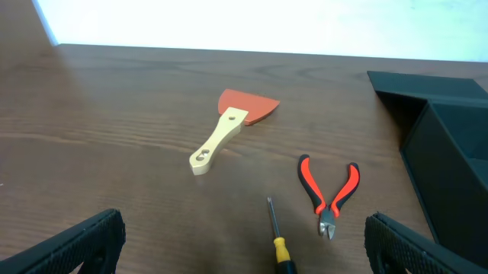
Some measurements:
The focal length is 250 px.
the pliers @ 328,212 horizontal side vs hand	right
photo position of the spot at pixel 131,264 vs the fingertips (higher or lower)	lower
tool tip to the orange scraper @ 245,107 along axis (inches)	11.7
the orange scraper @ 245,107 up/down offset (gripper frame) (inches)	2.2 down
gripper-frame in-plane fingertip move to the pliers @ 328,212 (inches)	3.4 right; 4.3 down
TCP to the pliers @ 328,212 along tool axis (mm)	123
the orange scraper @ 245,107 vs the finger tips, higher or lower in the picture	higher
